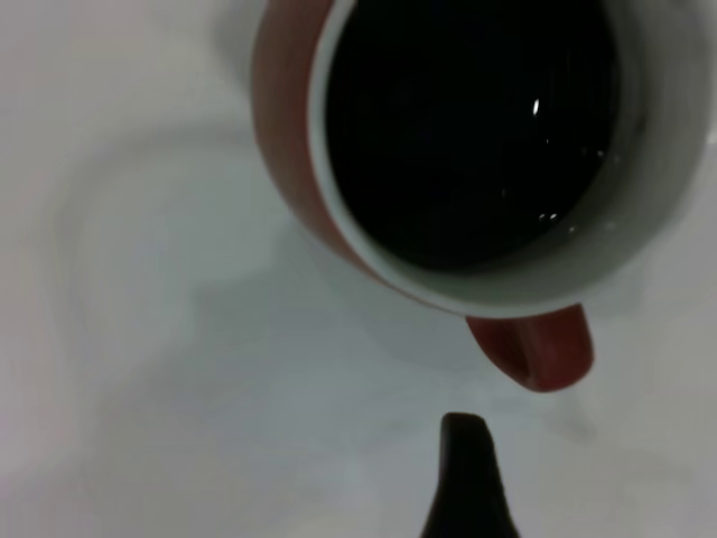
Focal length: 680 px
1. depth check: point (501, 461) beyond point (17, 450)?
yes
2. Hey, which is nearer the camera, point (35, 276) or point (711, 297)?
point (35, 276)
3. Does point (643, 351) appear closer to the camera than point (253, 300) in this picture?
no
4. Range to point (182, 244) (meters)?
The depth is 0.217m.
